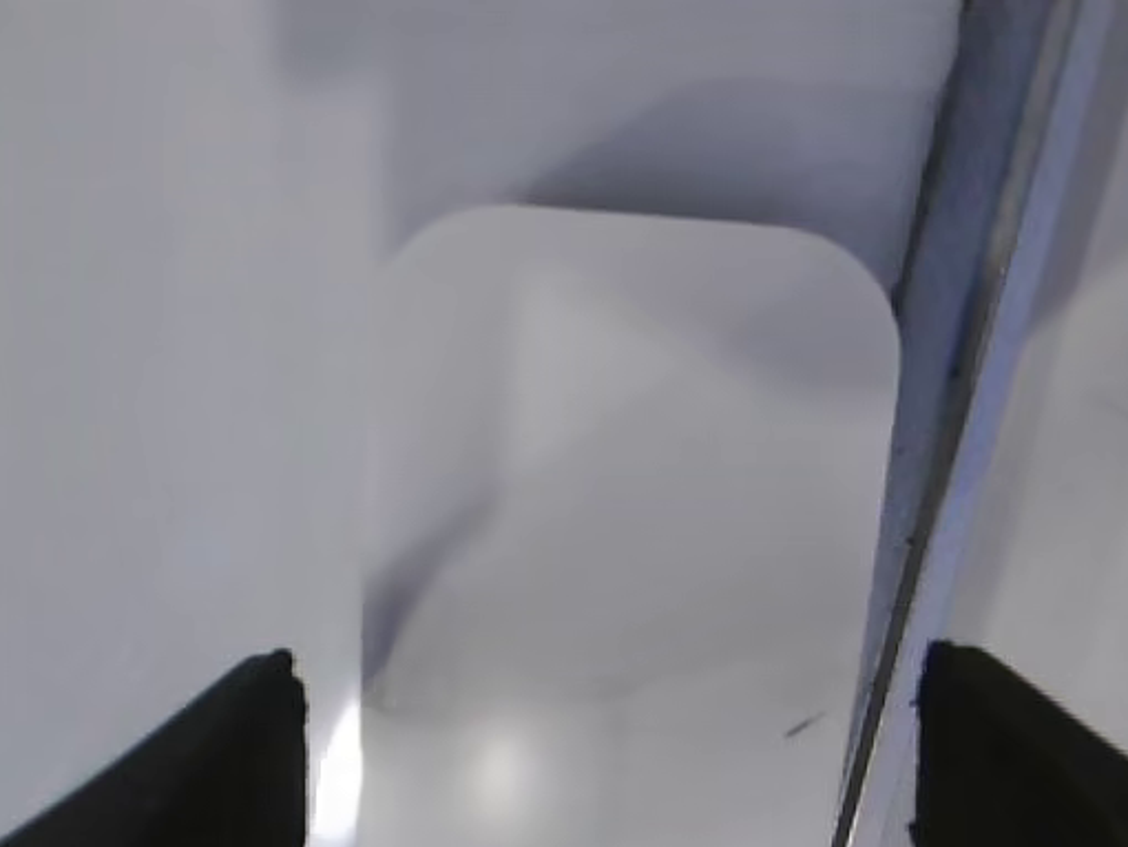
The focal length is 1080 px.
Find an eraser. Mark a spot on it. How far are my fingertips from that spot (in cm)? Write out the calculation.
Where the fingertips would meet: at (605, 718), depth ≈ 12.1 cm
Eraser: at (622, 666), depth ≈ 14.1 cm
Forward = object depth - fingertip depth = 14.1 - 12.1 = 2.0 cm
Right of the fingertips ≈ 0.2 cm
Down from the fingertips ≈ -0.3 cm
Distance = √(forward² + right² + down²) = √(2.0² + 0.2² + (-0.3)²) = 2.0 cm
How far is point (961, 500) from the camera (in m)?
0.161
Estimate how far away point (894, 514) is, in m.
0.161
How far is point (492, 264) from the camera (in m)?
0.130
